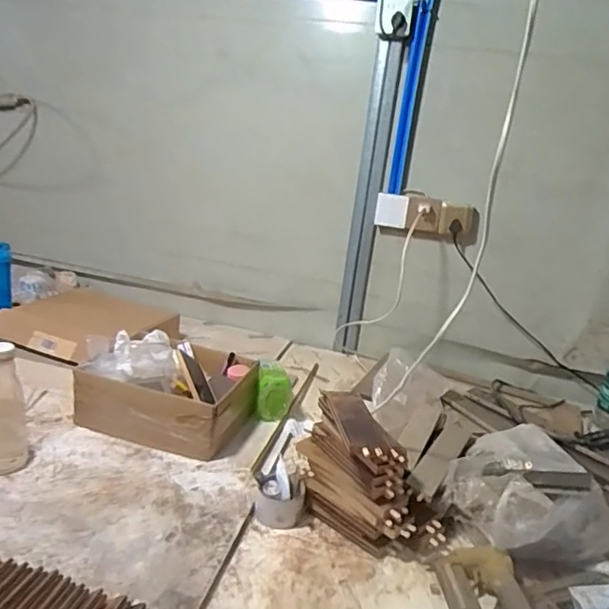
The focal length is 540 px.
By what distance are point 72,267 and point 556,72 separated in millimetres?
1729

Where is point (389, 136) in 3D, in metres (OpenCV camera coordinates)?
(0.238, -0.472, 1.530)

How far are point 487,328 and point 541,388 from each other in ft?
0.830

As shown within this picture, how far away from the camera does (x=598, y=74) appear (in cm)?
132.0

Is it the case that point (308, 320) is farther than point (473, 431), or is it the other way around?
point (308, 320)

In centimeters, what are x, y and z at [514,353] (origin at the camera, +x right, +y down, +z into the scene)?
(63.0, 14.7, 161.5)

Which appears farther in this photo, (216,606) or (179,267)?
(179,267)

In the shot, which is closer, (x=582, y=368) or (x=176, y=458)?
(x=176, y=458)

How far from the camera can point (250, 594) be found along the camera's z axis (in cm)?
80.1

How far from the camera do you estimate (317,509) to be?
978 millimetres

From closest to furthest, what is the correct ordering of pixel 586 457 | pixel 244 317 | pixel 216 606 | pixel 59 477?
1. pixel 216 606
2. pixel 59 477
3. pixel 586 457
4. pixel 244 317

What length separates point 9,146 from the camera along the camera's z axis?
2138 millimetres

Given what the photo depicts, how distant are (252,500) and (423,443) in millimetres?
360

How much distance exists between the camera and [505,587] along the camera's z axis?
82.0 cm

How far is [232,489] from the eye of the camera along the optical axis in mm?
1003

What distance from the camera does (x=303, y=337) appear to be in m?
1.829

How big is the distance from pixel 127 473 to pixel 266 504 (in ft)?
0.887

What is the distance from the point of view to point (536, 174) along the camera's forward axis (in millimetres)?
1476

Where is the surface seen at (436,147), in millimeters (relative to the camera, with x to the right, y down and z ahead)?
(357, -422, 1460)

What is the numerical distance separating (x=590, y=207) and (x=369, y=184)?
1.984ft

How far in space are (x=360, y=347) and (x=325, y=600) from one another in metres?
1.043

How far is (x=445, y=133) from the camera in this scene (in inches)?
56.40

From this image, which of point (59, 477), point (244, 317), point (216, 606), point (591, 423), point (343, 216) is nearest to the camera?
point (216, 606)
